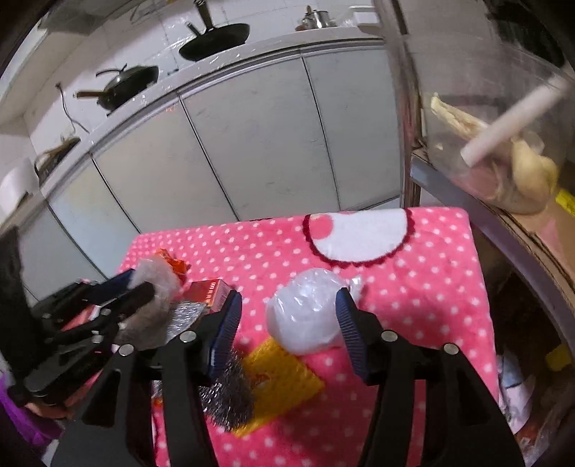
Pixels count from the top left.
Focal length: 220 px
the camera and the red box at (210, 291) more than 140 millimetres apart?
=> Yes
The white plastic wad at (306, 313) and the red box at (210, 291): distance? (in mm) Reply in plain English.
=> Measured in 3D, the distance from the white plastic wad at (306, 313) to the red box at (210, 291) is 104 millimetres.
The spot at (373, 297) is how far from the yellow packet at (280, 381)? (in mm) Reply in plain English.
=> In the real scene, the yellow packet at (280, 381) and the spot at (373, 297) are separated by 100 millimetres, point to point.
